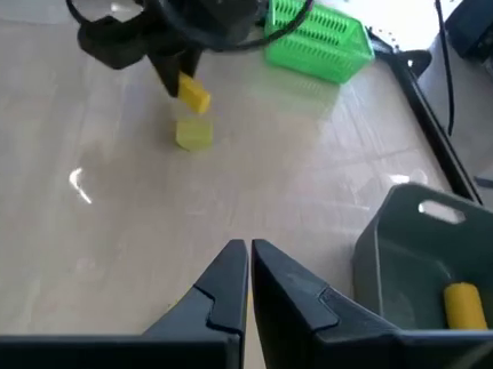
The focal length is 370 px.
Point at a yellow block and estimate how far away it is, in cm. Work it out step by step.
Pixel: (463, 305)
Opposite edges: (446, 311), (480, 304)
Size in the image = sqrt((480 - 446)^2 + (311 - 304)^2) = 35 px
Physical size ≈ 3.0 cm
Depth = focal length * physical size / size in the image = 370 * 3.0 / 35 = 31.7 cm
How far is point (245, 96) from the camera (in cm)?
45.9
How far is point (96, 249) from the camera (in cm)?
29.2
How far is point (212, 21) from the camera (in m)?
0.292
